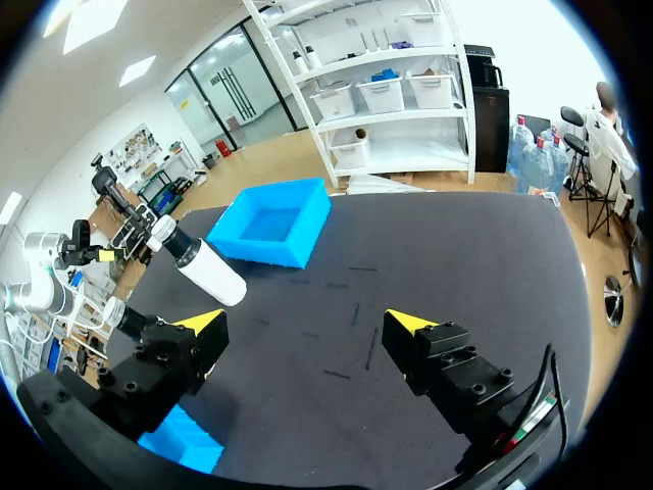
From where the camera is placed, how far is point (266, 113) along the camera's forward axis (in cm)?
329.6

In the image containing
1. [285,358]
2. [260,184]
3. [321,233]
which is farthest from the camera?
[260,184]

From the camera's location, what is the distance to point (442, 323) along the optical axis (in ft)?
0.72

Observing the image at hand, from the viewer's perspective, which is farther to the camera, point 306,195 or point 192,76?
point 192,76

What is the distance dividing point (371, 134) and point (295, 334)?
1803 mm

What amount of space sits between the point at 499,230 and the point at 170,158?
16.329ft

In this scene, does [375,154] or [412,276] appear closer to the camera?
[412,276]

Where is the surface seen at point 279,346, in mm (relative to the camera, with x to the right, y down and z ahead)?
(-52, 158, 287)

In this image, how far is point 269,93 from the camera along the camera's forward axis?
116.00 inches

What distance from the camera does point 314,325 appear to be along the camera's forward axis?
0.29 meters

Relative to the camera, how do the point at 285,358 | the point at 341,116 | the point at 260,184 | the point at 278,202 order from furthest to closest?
the point at 260,184 → the point at 341,116 → the point at 278,202 → the point at 285,358

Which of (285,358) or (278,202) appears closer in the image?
(285,358)

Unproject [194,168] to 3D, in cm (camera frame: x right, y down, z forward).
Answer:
(-265.8, -155.2, 407.5)

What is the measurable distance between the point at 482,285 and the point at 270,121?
397.4cm

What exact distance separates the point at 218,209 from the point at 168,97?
16.506 feet

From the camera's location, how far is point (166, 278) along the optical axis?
0.54 metres

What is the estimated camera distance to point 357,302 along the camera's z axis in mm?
291

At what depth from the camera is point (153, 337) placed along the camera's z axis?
0.06 m

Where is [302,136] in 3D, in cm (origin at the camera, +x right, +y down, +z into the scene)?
(-19.0, -162.8, 315.0)

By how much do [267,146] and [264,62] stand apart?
4.966ft

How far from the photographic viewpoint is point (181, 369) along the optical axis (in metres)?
0.06

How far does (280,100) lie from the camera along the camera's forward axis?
298.8 cm

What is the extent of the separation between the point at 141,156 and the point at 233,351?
4.70 metres
